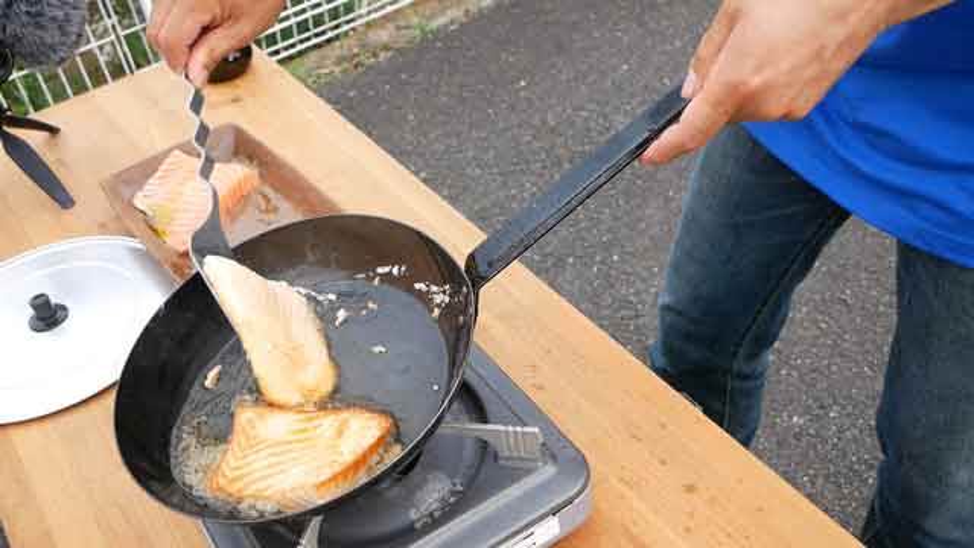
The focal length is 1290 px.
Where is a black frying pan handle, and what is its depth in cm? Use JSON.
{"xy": [571, 191], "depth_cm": 80.1}
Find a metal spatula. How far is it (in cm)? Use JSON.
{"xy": [212, 224], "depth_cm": 92.9}
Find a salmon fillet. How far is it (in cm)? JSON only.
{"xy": [297, 454], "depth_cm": 83.2}
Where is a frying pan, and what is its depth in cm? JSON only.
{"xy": [356, 341], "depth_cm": 89.9}
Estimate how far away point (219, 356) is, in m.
0.906
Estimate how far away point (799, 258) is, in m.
1.084
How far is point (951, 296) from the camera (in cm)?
91.9
